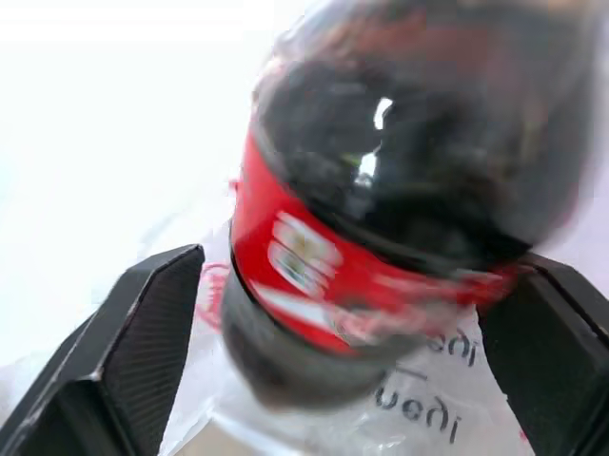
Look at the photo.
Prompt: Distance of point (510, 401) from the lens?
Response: It's roughly 77 mm from the lens.

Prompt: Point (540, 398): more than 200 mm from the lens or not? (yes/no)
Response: No.

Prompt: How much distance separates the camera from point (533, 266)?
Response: 74 mm, roughly.

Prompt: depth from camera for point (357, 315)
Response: I'd estimate 64 mm.

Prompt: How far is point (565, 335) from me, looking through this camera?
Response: Estimated at 65 mm.

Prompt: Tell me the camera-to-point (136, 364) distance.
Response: It's 64 mm away.

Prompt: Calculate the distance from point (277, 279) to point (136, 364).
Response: Looks like 28 mm.

